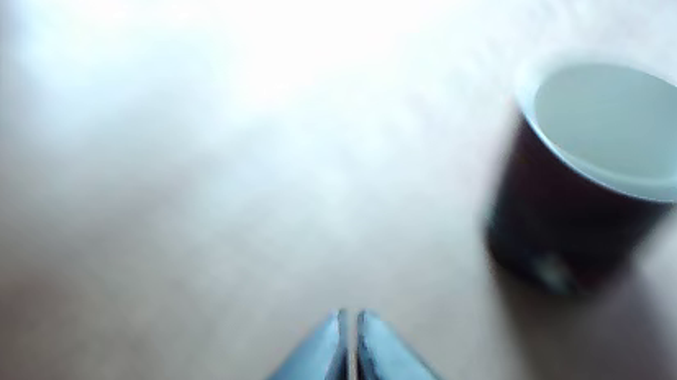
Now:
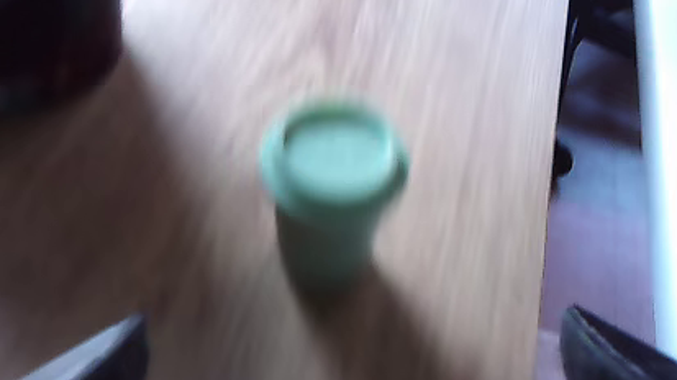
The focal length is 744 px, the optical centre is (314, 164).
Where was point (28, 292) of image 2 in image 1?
out of view
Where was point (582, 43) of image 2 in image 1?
out of view
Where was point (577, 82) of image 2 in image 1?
out of view
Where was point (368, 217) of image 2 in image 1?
out of view
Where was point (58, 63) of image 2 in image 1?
[607, 277]
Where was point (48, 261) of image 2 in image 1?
out of view
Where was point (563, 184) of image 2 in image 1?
out of view
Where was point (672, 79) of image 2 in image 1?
out of view
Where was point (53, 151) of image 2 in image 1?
[585, 336]
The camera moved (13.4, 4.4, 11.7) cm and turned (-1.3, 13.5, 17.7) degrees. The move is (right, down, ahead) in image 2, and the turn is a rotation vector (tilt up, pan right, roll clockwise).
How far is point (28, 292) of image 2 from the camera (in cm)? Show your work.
Match in image 1: out of view, so can't triangulate
Depth by eye ≈ 19.1 cm
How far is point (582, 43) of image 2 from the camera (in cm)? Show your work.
Match in image 1: out of view, so can't triangulate
Depth by eye ≈ 161.4 cm
